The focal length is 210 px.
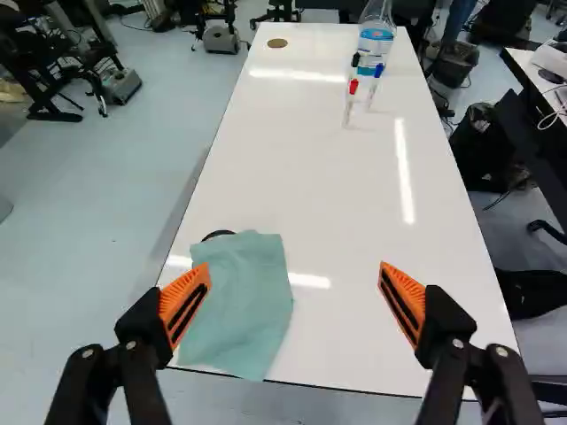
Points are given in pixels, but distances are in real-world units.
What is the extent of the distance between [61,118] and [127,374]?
111.31 inches

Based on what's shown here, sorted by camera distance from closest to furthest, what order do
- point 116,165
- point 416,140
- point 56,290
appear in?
point 416,140 < point 56,290 < point 116,165

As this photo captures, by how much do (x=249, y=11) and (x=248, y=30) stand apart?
0.590 m

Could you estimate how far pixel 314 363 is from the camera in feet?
1.002

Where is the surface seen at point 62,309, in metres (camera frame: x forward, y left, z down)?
(1.082, 1.219, 0.468)

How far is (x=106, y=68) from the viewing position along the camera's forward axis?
196.0 centimetres

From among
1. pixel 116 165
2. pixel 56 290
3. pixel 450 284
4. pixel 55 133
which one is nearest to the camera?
pixel 450 284

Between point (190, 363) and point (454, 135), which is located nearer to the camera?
point (190, 363)

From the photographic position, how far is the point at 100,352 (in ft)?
0.336

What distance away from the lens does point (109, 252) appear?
1.230 meters

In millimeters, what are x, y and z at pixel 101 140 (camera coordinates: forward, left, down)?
(1692, 1555, -664)

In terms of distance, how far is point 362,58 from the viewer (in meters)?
0.632

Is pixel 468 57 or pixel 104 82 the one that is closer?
pixel 468 57

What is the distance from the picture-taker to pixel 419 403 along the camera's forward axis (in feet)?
2.922

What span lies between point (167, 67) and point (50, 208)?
1770mm

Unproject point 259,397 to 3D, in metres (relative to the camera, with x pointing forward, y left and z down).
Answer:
(0.898, 0.140, 0.756)

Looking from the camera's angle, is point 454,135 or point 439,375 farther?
point 454,135

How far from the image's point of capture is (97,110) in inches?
74.27

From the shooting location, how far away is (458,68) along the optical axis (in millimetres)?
1540

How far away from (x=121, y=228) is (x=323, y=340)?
1.487 meters

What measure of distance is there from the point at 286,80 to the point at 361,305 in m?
0.691

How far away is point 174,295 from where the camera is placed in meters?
0.134

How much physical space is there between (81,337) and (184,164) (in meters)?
1.157
